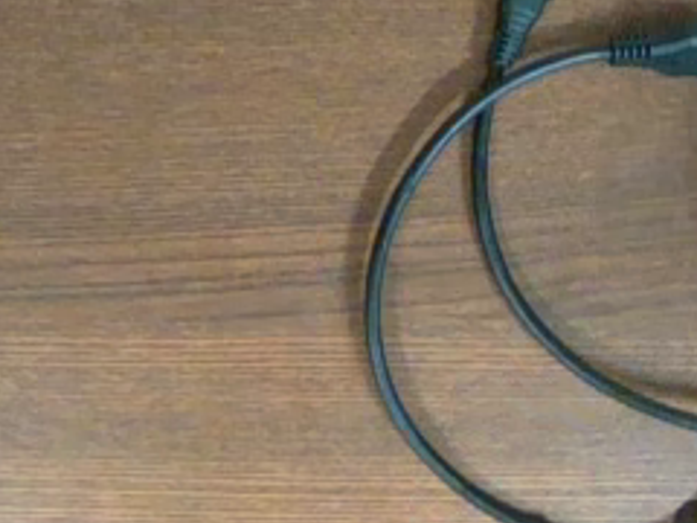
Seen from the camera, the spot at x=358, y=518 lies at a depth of 344 millimetres.
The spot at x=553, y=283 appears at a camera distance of 343 millimetres.
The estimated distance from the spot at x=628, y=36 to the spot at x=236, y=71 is 137 millimetres.
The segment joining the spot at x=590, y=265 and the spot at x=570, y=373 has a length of 38 millimetres.
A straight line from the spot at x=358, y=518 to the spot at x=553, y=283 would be 108 millimetres long.
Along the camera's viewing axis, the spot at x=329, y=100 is 335 millimetres out.
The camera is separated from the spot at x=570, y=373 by 346 millimetres.
